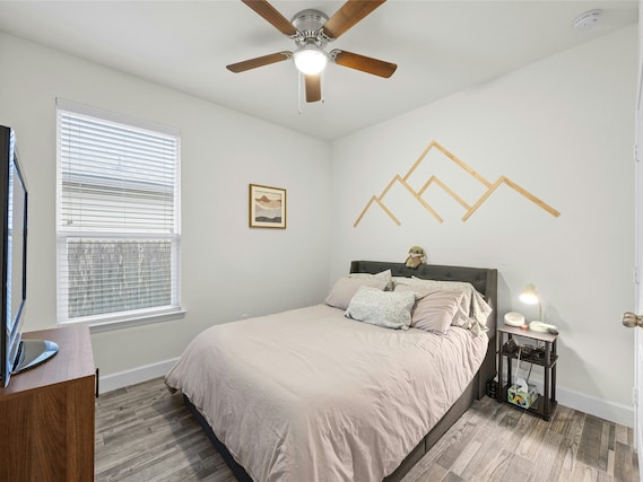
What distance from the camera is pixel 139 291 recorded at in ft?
9.07

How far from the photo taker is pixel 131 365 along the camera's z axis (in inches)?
105

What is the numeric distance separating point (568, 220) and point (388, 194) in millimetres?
1749

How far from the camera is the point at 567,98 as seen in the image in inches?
89.5

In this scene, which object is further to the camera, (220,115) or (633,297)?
(220,115)

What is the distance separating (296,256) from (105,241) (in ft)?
6.74

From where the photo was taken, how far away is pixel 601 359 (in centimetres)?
214

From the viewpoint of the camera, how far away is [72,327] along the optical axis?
1461 millimetres

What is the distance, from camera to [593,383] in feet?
7.14

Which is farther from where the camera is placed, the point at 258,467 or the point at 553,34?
the point at 553,34

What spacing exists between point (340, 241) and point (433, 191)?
1.50m

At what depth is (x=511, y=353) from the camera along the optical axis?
232 centimetres

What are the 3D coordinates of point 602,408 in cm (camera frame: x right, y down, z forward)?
(205, 122, 212)

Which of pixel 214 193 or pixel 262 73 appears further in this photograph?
pixel 214 193

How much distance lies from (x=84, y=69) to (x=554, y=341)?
14.0 feet

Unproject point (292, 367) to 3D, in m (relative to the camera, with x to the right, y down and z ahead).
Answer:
(-0.16, 0.69, 1.62)

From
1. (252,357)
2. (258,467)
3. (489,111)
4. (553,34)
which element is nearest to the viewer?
(258,467)

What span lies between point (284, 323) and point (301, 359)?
763 mm

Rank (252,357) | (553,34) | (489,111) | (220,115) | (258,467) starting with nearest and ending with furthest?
1. (258,467)
2. (252,357)
3. (553,34)
4. (489,111)
5. (220,115)

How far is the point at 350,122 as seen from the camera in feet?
11.9

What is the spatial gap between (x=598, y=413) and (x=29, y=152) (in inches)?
182

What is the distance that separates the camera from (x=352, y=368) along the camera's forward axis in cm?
161

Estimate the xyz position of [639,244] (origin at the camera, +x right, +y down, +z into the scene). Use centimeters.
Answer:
(185, 2, 170)
